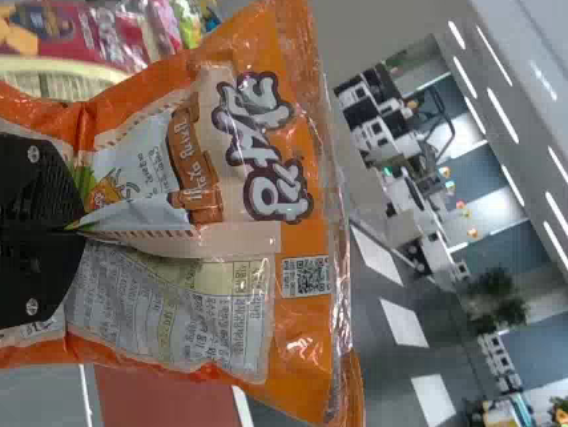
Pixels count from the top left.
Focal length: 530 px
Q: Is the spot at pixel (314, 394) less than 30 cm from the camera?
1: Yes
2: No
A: 1
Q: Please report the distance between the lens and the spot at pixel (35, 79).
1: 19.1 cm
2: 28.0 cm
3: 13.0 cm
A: 2
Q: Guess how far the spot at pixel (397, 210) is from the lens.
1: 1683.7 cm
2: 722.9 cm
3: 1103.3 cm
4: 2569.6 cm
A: 2
